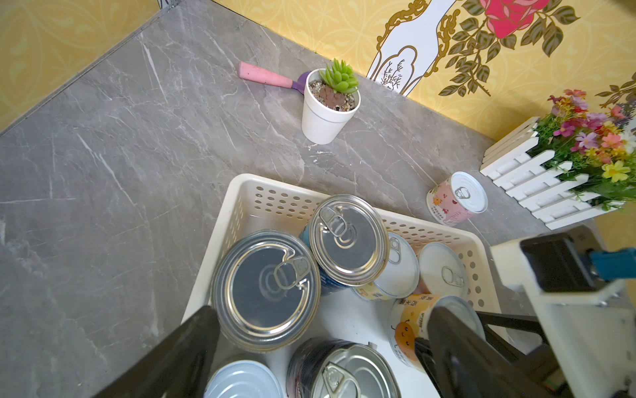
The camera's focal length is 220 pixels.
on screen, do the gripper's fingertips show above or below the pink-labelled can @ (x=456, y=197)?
Below.
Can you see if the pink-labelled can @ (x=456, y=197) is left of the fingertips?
No.
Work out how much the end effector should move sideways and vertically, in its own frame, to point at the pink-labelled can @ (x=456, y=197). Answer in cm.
22.8cm right, 8.6cm down.
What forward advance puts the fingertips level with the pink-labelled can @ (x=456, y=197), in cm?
Roughly 26.4cm.
